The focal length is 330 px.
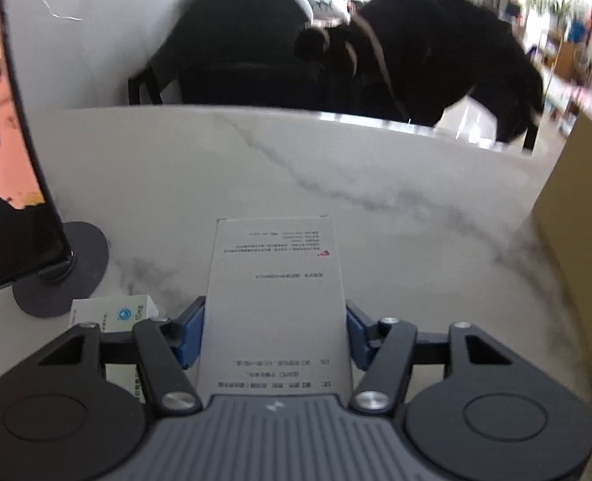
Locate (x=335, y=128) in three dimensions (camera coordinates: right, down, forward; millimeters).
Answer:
(41, -115, 329)

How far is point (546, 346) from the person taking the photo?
0.176m

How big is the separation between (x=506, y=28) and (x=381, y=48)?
41.5 cm

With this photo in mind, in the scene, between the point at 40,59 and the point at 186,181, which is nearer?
the point at 186,181

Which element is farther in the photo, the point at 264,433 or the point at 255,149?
the point at 255,149

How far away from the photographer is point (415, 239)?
23.4cm

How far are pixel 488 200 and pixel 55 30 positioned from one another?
2.417ft

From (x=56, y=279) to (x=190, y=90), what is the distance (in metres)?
0.960

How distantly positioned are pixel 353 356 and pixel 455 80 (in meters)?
0.854

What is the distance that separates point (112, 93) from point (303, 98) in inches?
21.15

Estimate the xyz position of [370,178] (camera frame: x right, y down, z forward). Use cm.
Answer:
(6.5, -5.3, 27.8)

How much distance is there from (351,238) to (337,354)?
125 mm

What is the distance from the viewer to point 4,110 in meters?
0.102

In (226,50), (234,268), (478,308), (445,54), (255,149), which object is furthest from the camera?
(226,50)

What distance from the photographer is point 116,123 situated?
326 mm

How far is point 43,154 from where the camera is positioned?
286mm

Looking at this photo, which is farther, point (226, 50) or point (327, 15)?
point (327, 15)

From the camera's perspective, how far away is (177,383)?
67mm

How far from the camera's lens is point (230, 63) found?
2.835ft

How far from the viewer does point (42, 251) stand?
0.144 meters

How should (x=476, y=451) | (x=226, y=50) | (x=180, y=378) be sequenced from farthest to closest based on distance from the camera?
(x=226, y=50)
(x=180, y=378)
(x=476, y=451)

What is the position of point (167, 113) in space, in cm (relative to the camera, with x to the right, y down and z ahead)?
(-14.7, -14.7, 34.1)

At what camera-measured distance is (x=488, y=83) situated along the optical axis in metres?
0.738
